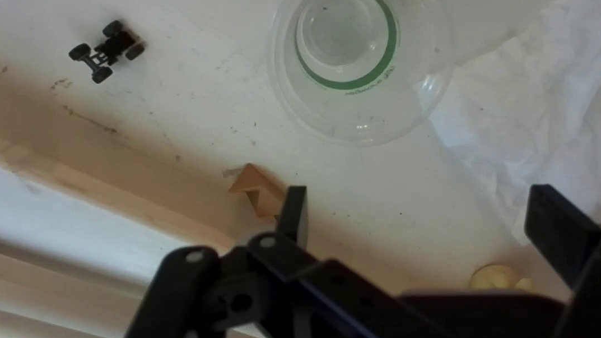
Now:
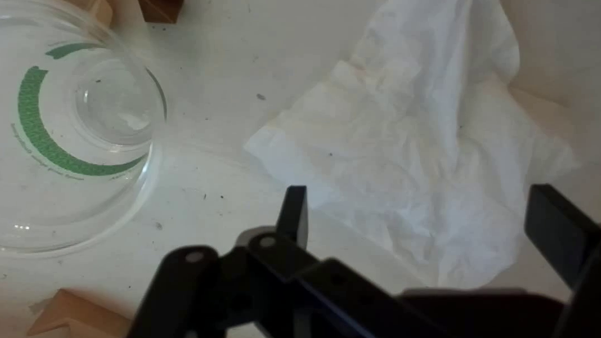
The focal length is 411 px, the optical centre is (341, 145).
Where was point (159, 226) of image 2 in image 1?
[330, 133]
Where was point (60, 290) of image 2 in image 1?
[248, 164]
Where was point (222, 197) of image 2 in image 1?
[384, 121]
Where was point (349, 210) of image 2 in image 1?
[473, 154]
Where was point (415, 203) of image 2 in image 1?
[528, 161]
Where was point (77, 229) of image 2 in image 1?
[272, 121]
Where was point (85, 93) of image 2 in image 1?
[312, 18]
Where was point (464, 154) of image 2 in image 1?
[581, 133]
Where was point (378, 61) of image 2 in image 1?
[540, 44]
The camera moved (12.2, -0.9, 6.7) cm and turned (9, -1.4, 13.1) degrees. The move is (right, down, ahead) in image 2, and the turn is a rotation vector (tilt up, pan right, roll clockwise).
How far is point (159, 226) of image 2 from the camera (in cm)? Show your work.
Same point in image 1: (330, 133)
Lens distortion: small
Without the rotation = (330, 133) rotated by (-9, 1.4, -13.1) degrees = (345, 199)
Shift in x = 345 - 159 = 186 px
Pixels from centre = 345 - 341 = 4 px
Depth = (focal length * move right - pixels from centre * move ahead) / shift = (411 * 12.2 - 4 * 6.7) / 186 = (5014.2 - 26.8) / 186 = 4987.4 / 186 = 26.8 cm
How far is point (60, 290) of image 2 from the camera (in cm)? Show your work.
Same point in image 1: (248, 164)
Lens distortion: small
Without the rotation = (248, 164) rotated by (-9, 1.4, -13.1) degrees = (271, 249)
Shift in x = 271 - 60 = 211 px
Pixels from centre = 271 - 341 = -70 px
Depth = (focal length * move right - pixels from centre * move ahead) / shift = (411 * 12.2 - (-70) * 6.7) / 211 = (5014.2 - (-469)) / 211 = 5483.2 / 211 = 26.0 cm
